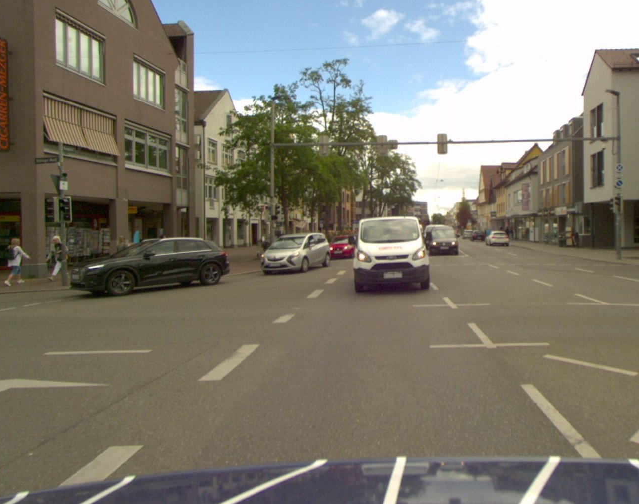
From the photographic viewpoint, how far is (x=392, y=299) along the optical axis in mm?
10941

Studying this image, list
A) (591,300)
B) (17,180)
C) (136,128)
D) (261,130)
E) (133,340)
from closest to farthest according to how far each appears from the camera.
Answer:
(133,340) < (591,300) < (17,180) < (136,128) < (261,130)

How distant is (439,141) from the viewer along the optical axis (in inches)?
869

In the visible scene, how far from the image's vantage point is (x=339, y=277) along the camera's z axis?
56.6ft

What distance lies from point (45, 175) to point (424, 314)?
16876 millimetres

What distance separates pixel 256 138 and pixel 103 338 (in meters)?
20.3

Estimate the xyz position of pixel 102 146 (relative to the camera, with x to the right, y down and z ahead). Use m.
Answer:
(-9.34, -4.82, 22.43)

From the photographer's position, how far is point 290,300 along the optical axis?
12.1 metres

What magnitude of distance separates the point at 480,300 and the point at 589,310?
2549 millimetres

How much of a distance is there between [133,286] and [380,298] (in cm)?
777

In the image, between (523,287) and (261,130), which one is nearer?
(523,287)

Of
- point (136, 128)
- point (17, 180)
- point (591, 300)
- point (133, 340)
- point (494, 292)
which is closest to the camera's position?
point (133, 340)

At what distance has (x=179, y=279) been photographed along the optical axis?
15271mm

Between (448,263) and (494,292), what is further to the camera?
(448,263)

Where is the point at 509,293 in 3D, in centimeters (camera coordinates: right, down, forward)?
(506, 111, 1120)

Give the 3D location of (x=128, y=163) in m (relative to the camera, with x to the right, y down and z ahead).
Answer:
(-9.07, -4.43, 24.56)

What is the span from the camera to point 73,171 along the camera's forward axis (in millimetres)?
21036

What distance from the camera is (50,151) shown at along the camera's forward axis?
2005 centimetres

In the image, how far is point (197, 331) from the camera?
8784 millimetres

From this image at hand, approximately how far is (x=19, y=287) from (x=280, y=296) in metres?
10.6

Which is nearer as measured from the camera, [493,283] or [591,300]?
[591,300]

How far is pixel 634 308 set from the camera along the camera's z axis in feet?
28.1

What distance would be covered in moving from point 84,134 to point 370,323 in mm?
18253
